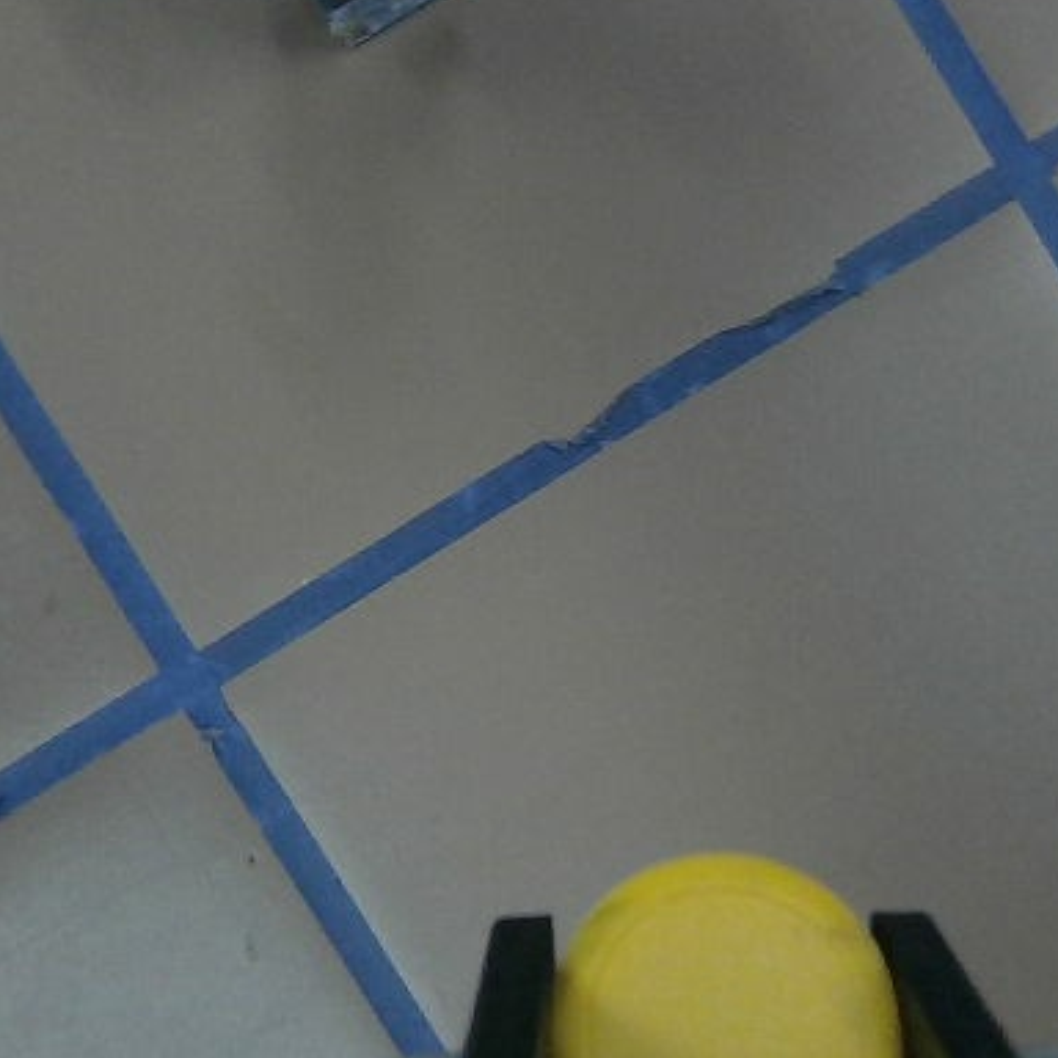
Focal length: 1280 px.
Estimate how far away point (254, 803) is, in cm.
31.5
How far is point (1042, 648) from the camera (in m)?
0.320
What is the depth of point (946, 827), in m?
0.321
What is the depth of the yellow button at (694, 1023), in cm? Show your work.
True size ≈ 3.7 cm
Opposite edges: (552, 1023), (896, 1023)
Apparent size = 896 - 552 = 344 px
Depth = focal length · true size / apparent size = 1280 · 3.7 / 344 = 13.8 cm
